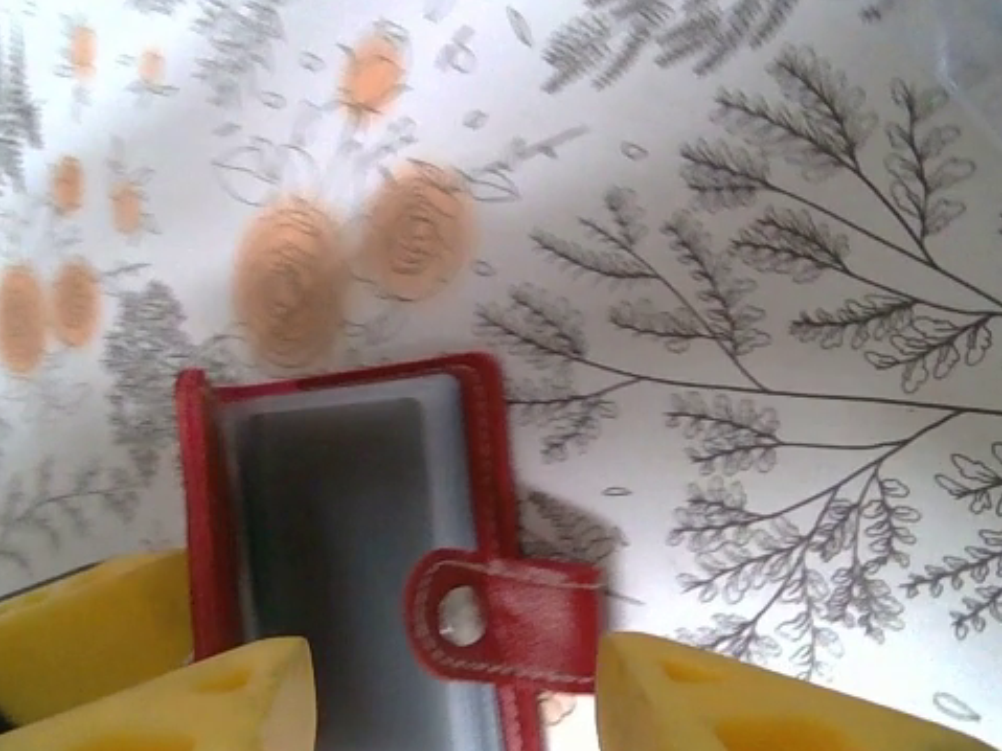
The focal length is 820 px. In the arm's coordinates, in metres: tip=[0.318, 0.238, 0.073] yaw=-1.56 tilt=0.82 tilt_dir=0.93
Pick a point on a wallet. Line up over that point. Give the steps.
Wallet: pixel (352, 503)
Going straight down, the gripper lands at: (680, 571)
Gap right in the picture ≈ -0.064 m
Gap up in the picture ≈ 0.009 m
Picture right, in the arm's axes = (cos(yaw), sin(yaw)) = (cos(-1.56), sin(-1.56)) = (0.011, -1.000)
Picture up, in the arm's axes = (-sin(yaw), cos(yaw)) = (1.000, 0.011)
Move = gap right × picture right + gap up × picture up = -0.064 × (0.011, -1.000) + 0.009 × (1.000, 0.011) = (0.008, 0.064) m
Target = tip + move = (0.318, 0.238) + (0.008, 0.064) = (0.326, 0.302) m
Distance to move = √(0.008² + 0.064²) = 0.064 m
Lined up before the move (within 0.02 m)? 0.064 ≥ 0.02, so no
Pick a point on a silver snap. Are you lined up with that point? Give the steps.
Silver snap: pixel (461, 611)
Going straight down, the gripper lands at: (680, 571)
Gap right in the picture ≈ -0.036 m
Gap up in the picture ≈ -0.009 m
Picture right, in the arm's axes = (cos(yaw), sin(yaw)) = (cos(-1.56), sin(-1.56)) = (0.011, -1.000)
Picture up, in the arm's axes = (-sin(yaw), cos(yaw)) = (1.000, 0.011)
Move = gap right × picture right + gap up × picture up = -0.036 × (0.011, -1.000) + (-0.009) × (1.000, 0.011) = (-0.009, 0.036) m
Target = tip + move = (0.318, 0.238) + (-0.009, 0.036) = (0.309, 0.274) m
Distance to move = √((-0.009)² + 0.036²) = 0.037 m
Lined up (within 0.02 m)? 0.037 ≥ 0.02, so no
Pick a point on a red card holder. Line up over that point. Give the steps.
Red card holder: pixel (534, 645)
Going straight down, the gripper lands at: (680, 571)
Gap right in the picture ≈ -0.023 m
Gap up in the picture ≈ -0.015 m
Picture right, in the arm's axes = (cos(yaw), sin(yaw)) = (cos(-1.56), sin(-1.56)) = (0.011, -1.000)
Picture up, in the arm's axes = (-sin(yaw), cos(yaw)) = (1.000, 0.011)
Move = gap right × picture right + gap up × picture up = -0.023 × (0.011, -1.000) + (-0.015) × (1.000, 0.011) = (-0.015, 0.023) m
Target = tip + move = (0.318, 0.238) + (-0.015, 0.023) = (0.303, 0.261) m
Distance to move = √((-0.015)² + 0.023²) = 0.027 m
Lined up before the move (within 0.02 m)? 0.027 ≥ 0.02, so no
